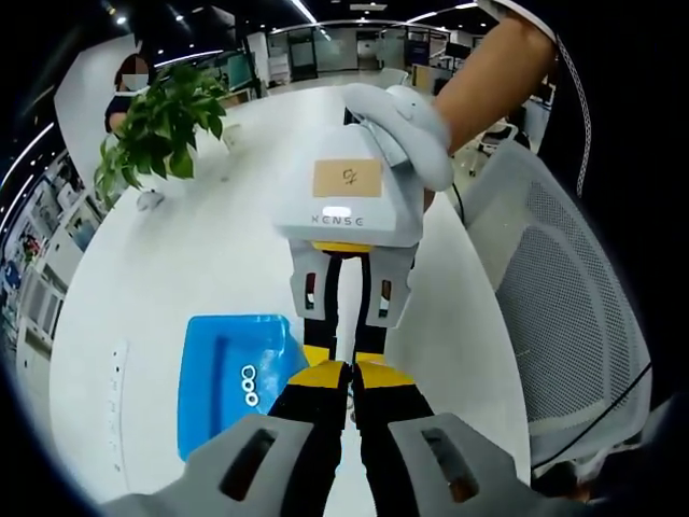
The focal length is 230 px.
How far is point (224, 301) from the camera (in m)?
0.275
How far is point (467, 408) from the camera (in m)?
0.178
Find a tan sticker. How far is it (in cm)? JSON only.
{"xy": [338, 178], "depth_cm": 8.1}
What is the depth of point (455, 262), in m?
0.294
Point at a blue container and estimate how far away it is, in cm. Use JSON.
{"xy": [221, 344], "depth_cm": 23.3}
